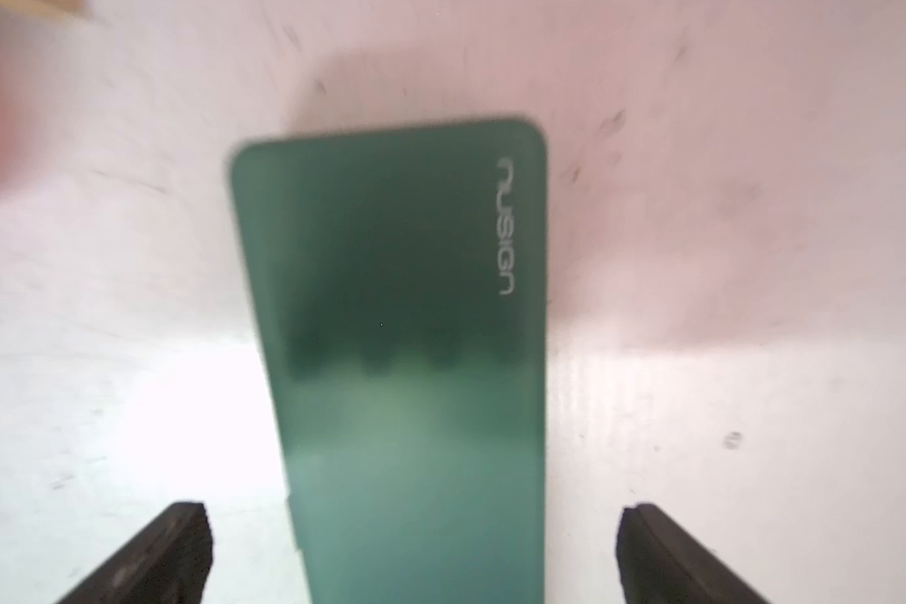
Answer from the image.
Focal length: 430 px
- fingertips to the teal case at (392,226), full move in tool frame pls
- left 0.007 metres, then up 0.058 metres, then forward 0.024 metres
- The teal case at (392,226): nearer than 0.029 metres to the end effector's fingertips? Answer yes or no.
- no
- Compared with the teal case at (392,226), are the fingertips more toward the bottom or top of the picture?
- bottom
